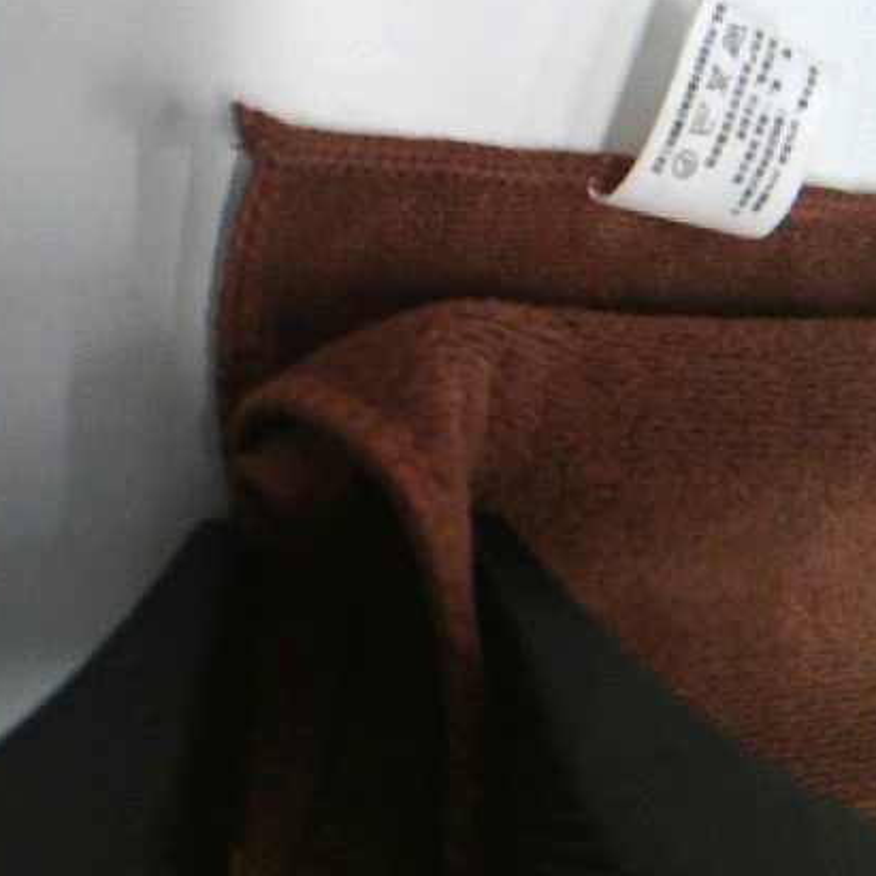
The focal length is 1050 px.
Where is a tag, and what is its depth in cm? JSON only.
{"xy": [725, 111], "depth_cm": 14.1}
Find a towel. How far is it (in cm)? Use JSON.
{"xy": [687, 429], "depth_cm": 13.4}
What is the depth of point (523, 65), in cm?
14.1
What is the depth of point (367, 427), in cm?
10.0
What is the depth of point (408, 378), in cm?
10.7
